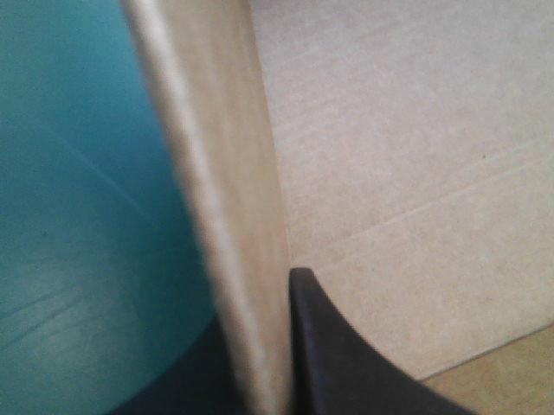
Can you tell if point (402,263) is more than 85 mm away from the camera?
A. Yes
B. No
A. Yes
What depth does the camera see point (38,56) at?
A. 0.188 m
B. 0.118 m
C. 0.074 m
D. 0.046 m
A. 0.188 m
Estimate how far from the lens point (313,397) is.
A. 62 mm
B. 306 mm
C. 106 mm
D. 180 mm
A. 62 mm
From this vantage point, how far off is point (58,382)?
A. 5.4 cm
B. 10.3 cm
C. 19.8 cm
C. 19.8 cm
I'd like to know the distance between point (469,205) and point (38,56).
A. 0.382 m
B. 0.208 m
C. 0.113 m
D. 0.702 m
B. 0.208 m
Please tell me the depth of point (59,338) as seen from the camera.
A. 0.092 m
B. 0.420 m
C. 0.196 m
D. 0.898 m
C. 0.196 m
